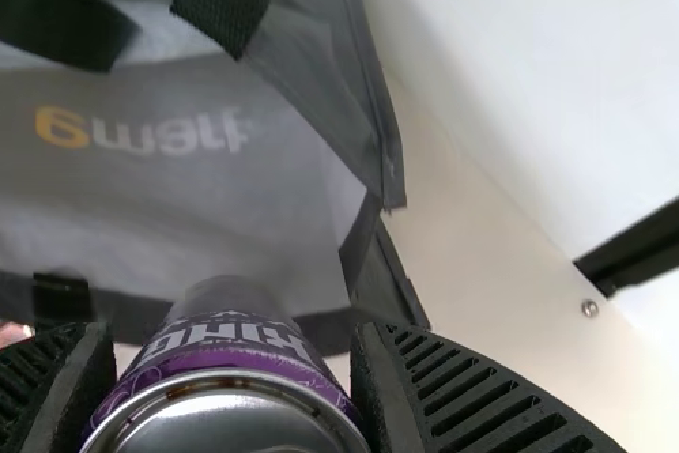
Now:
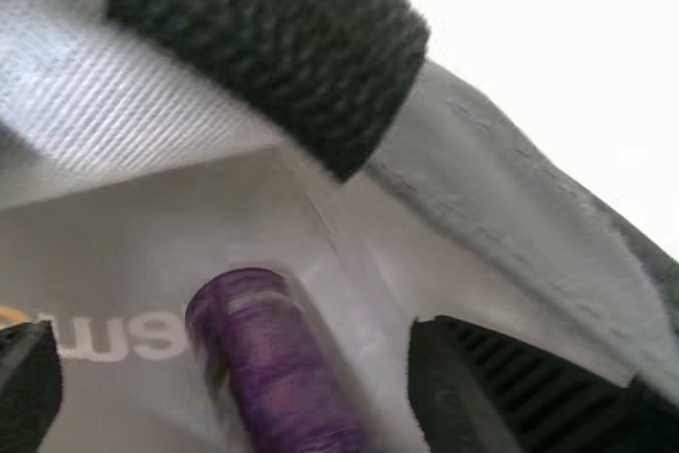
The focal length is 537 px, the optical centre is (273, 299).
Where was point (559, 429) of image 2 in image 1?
on the gripper
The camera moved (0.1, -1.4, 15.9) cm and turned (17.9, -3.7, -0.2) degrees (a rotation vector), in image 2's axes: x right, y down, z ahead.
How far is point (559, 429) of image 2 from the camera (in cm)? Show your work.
In image 1: it moves with the camera, so can't triangulate
Depth by eye: about 7.9 cm
